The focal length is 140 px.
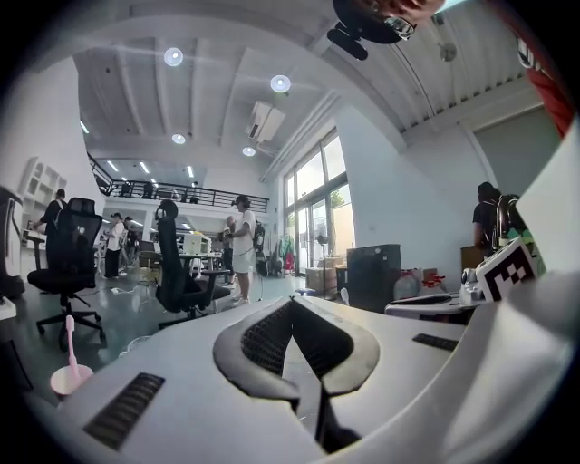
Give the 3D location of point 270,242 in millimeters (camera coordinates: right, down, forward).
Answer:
(-895, 620, 6377)

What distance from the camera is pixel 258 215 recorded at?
669.0 centimetres

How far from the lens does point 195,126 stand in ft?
15.182

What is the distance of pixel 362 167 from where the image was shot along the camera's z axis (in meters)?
2.583

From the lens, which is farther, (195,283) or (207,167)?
(207,167)

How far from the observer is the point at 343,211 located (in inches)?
135.44

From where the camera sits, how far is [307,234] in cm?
460.2

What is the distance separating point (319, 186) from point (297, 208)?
131.1cm

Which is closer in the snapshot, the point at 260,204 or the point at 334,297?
the point at 334,297

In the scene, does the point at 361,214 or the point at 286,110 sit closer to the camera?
the point at 361,214

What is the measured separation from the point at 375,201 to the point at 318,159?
2979 mm

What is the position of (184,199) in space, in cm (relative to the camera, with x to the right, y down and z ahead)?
(-485.6, -136.2, 537.2)

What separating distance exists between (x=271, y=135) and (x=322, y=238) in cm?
472.4

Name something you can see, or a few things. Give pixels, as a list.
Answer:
- pink cup (71, 380)

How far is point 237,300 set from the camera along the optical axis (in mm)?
2143

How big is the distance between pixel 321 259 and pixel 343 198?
67.93 inches

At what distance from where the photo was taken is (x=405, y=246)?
1.820m

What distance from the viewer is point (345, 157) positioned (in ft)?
9.754
